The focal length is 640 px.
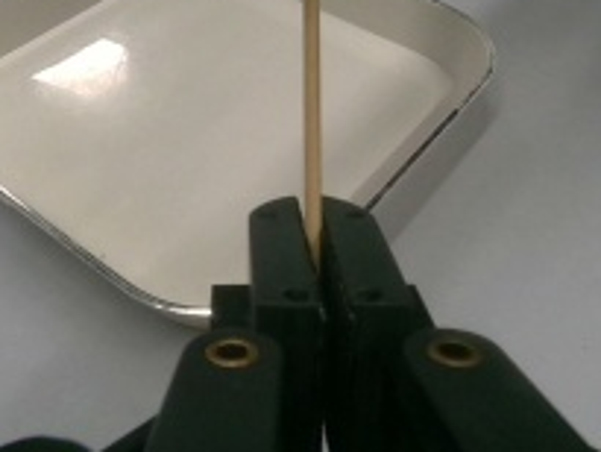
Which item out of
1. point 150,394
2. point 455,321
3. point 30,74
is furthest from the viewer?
point 30,74

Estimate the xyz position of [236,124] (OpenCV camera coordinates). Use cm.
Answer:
(-2.1, -3.2, 20.2)

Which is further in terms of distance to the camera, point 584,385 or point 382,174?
point 382,174

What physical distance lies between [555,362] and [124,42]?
0.172 metres

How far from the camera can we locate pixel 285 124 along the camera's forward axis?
0.203 m

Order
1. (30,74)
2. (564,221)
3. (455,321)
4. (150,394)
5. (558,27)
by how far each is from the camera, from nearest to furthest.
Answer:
(150,394)
(455,321)
(564,221)
(30,74)
(558,27)

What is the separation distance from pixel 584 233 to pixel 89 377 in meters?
0.139

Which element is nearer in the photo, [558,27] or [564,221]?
[564,221]

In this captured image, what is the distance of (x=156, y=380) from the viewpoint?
5.76 inches

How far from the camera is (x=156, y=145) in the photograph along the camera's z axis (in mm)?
194

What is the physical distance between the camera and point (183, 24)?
0.764ft

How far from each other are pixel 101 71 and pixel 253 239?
0.144 metres

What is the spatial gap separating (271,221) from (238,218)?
79 millimetres

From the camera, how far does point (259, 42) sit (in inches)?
9.05

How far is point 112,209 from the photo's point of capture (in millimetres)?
176

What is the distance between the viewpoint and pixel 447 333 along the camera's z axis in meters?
0.075

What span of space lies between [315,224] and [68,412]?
0.260 ft

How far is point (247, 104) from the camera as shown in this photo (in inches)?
8.19

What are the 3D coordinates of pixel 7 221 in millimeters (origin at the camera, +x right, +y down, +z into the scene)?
(-83, -1, 172)

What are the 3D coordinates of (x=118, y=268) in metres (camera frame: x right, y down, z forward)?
(-0.048, 0.011, 0.164)

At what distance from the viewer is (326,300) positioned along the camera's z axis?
89 millimetres

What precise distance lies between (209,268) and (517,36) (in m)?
0.157

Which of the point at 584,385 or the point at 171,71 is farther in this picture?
the point at 171,71
